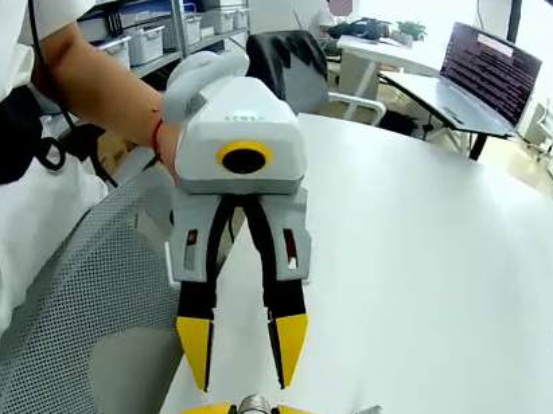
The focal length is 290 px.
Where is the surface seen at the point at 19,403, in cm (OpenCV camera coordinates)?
(-21.9, 15.3, 12.2)

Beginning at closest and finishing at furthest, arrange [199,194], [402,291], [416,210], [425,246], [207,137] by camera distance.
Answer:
[207,137]
[199,194]
[402,291]
[425,246]
[416,210]

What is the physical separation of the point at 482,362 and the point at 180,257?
0.375m

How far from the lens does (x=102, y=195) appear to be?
0.266 metres

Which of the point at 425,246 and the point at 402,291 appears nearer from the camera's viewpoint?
the point at 402,291

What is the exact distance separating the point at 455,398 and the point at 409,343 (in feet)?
0.309

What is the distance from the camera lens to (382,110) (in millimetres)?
1208

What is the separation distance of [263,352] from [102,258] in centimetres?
19.5

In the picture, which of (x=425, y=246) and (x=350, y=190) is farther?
(x=350, y=190)

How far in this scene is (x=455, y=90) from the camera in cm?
71.1

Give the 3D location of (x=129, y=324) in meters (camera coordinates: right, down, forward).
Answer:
(-0.155, 0.119, 0.253)

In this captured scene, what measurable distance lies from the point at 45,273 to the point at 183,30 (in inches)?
78.64

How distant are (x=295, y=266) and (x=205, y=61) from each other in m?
0.133

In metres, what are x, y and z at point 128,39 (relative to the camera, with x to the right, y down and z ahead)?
(-0.829, -1.083, 1.357)

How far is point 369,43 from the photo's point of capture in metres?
1.859

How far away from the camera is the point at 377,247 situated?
38.2 centimetres

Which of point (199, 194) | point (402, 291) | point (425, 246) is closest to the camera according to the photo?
point (199, 194)

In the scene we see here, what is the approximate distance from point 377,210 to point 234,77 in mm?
351

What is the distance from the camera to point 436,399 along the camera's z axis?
22.9 cm

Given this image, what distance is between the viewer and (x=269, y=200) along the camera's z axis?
18.7 cm

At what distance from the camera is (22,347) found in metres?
0.149

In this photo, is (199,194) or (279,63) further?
(279,63)

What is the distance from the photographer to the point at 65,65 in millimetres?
211
